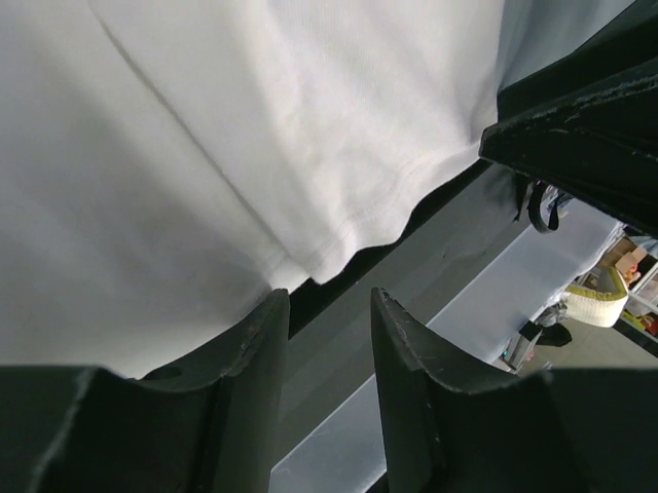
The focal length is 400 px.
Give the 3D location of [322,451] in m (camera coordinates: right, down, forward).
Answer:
(-0.006, 0.168, 0.324)

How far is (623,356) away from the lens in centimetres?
374.5

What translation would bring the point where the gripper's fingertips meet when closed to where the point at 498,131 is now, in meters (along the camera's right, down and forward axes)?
(0.067, -0.062, 0.004)

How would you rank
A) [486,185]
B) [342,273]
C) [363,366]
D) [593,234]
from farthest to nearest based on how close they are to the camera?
1. [593,234]
2. [363,366]
3. [486,185]
4. [342,273]

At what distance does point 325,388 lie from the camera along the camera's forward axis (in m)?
0.249

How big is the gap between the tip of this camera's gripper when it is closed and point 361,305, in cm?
7.1

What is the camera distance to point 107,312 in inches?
4.59

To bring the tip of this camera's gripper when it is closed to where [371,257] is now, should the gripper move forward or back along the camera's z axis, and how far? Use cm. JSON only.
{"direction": "forward", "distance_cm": 4.9}

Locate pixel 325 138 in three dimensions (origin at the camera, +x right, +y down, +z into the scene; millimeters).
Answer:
(-2, -35, 129)

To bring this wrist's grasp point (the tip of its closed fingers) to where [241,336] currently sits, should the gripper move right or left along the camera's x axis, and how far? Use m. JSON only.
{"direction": "left", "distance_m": 0.020}

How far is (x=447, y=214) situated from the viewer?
0.219 metres

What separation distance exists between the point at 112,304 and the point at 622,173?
171 mm

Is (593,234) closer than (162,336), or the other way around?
(162,336)

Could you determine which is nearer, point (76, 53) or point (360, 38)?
point (76, 53)

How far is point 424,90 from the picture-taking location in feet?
0.488

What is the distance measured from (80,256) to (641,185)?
0.174 meters

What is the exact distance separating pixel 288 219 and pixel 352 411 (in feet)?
0.734

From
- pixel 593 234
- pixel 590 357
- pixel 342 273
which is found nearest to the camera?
pixel 342 273

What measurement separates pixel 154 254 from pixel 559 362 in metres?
4.785

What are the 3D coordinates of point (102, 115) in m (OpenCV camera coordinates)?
(-0.049, -0.028, 0.086)

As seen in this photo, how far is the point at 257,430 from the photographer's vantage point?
0.087 meters

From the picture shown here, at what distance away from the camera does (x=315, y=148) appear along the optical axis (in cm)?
12.9

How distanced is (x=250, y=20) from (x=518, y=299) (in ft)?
1.584

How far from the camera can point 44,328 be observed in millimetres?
106

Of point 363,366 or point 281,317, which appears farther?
point 363,366

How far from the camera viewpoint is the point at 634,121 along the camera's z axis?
0.411 feet

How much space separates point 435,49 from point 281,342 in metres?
0.113
